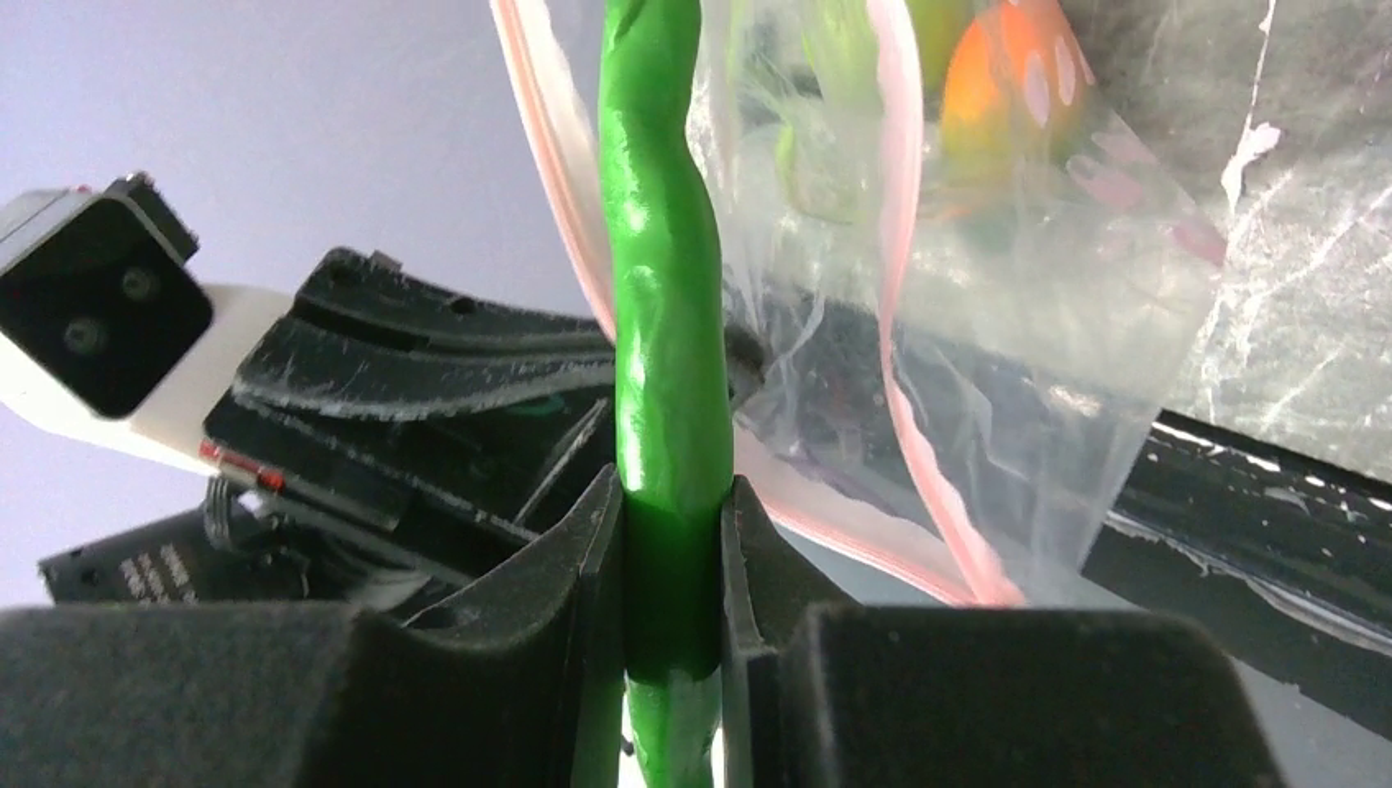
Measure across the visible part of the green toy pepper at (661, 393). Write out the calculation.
Actual span ≈ 1.9 cm
Opposite edges: (616, 396), (726, 390)
Span in the image = sqrt((726 - 616)^2 + (396 - 390)^2) = 110 px
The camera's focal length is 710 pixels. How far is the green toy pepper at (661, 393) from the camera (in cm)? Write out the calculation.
Depth = focal length * actual span / span in the image = 710 * 1.9 / 110 = 12.3 cm
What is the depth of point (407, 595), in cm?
24.4
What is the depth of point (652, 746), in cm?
11.8
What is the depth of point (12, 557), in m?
0.59
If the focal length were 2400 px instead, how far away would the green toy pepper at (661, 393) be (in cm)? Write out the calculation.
Depth = focal length * actual span / span in the image = 2400 * 1.9 / 110 = 41.5 cm
